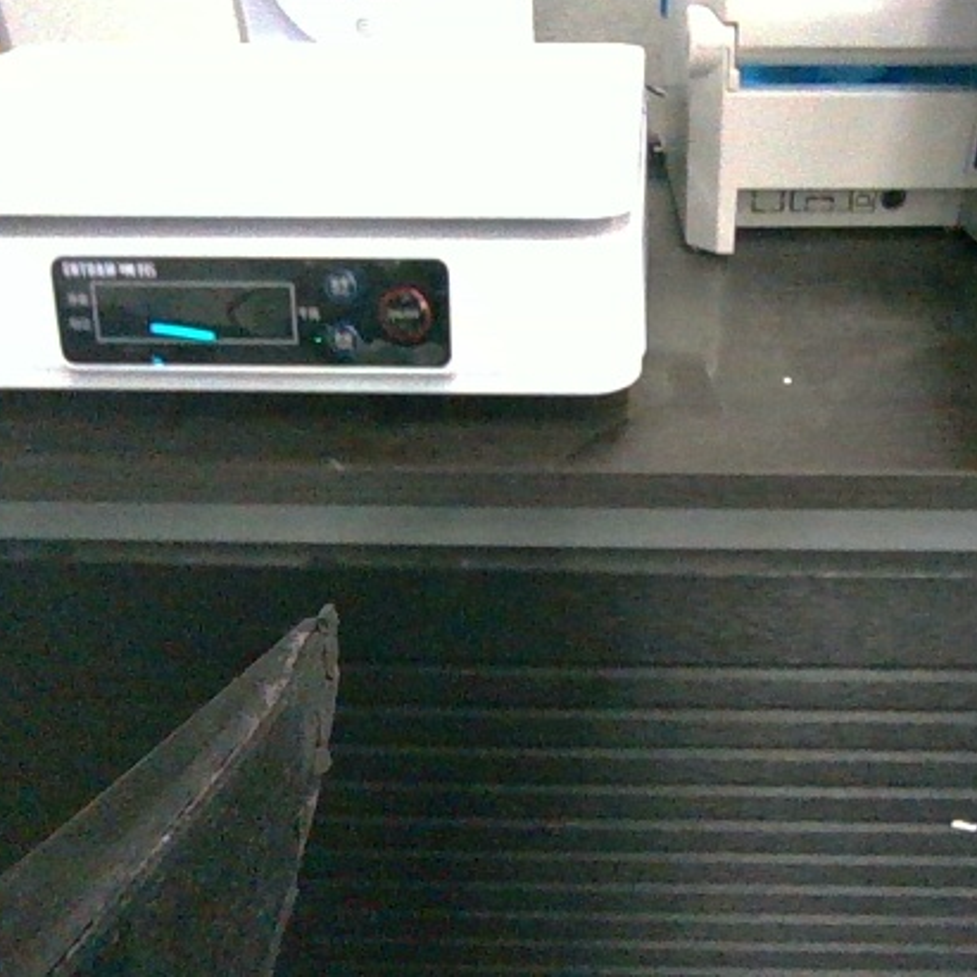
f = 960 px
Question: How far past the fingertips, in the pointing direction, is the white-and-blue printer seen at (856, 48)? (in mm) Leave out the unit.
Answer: 396

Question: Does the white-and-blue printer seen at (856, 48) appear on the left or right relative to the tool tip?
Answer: right

